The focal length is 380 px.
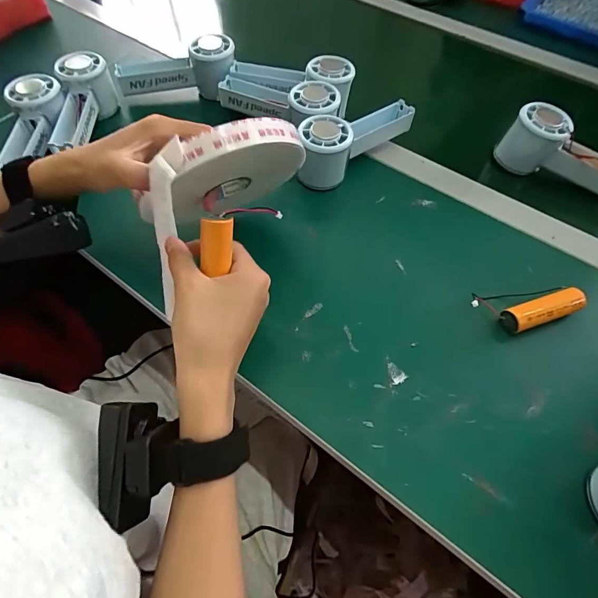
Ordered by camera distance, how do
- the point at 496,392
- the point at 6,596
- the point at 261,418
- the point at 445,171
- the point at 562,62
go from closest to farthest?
the point at 6,596 < the point at 496,392 < the point at 445,171 < the point at 261,418 < the point at 562,62

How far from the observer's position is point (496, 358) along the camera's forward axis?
337 mm

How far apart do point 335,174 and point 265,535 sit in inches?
15.67

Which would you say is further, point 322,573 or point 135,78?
point 322,573

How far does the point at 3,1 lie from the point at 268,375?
679 millimetres

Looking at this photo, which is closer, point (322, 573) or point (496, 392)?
point (496, 392)

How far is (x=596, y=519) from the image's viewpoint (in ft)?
0.913

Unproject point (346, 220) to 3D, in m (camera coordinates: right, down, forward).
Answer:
(0.051, -0.085, 0.406)

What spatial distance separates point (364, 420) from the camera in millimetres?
305

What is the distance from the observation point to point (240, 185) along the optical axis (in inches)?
13.43

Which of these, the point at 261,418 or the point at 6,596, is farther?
the point at 261,418

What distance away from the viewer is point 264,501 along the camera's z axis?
1.469 feet

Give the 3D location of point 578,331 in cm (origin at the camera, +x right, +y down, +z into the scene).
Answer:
(25.0, 2.7, 35.3)

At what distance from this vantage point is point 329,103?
41.1 centimetres

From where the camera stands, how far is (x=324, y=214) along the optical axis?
41.1 centimetres

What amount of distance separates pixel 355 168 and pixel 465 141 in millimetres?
745

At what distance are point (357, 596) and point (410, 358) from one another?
54.4 centimetres

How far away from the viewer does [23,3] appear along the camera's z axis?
0.540m

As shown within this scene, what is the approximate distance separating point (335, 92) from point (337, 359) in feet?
0.953

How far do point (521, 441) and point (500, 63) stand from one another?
2.586 feet

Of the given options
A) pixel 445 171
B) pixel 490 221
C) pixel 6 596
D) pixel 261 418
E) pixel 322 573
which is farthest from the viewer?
pixel 322 573

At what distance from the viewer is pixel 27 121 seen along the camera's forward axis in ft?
1.341

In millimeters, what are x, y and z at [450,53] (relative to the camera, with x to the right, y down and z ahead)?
(308, -502, 768)
